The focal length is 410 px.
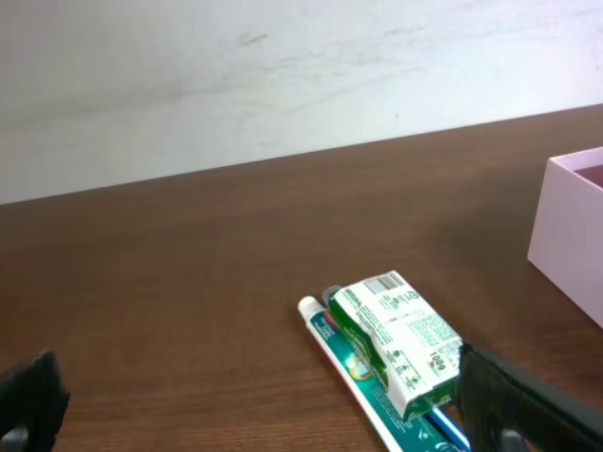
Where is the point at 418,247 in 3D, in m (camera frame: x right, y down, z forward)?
(0.109, 0.021, 0.395)

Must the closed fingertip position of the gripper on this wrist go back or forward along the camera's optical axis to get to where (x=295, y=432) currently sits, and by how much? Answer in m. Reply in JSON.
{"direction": "forward", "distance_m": 0.160}

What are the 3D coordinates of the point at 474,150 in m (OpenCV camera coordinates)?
(0.223, -0.099, 0.551)

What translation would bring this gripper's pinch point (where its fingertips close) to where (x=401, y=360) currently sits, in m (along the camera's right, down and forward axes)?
(0.066, 0.044, 0.145)

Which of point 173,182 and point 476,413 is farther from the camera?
point 173,182

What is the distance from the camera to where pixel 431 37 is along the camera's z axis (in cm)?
54.8

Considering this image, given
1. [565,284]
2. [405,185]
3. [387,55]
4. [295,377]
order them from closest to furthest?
[295,377]
[565,284]
[405,185]
[387,55]

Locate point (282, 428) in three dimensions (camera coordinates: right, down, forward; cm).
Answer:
(-1.3, 12.9, 25.8)

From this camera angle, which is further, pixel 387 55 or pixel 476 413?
pixel 387 55

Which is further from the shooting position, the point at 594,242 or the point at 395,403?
the point at 594,242

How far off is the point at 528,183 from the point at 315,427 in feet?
1.166

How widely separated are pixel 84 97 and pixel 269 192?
0.995ft

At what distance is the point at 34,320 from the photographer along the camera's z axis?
0.376 m

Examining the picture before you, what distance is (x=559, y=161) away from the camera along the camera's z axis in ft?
1.033

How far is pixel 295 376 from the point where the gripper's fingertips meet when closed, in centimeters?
20.9

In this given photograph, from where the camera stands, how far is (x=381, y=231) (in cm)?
42.5

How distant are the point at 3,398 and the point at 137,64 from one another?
56.1 centimetres

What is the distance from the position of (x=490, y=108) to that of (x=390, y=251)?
34.2 cm

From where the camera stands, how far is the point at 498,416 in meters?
0.083

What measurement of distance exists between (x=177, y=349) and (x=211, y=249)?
5.44 inches

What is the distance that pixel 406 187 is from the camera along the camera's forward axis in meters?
0.492

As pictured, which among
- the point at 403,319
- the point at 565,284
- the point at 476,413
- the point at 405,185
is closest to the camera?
the point at 476,413

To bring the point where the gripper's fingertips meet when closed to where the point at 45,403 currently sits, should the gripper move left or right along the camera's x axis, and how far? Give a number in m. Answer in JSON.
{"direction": "left", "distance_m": 0.045}

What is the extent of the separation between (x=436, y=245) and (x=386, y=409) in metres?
0.190

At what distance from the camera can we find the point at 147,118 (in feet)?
1.900

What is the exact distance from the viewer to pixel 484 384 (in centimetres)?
8.8

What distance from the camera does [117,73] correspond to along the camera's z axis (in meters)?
0.543
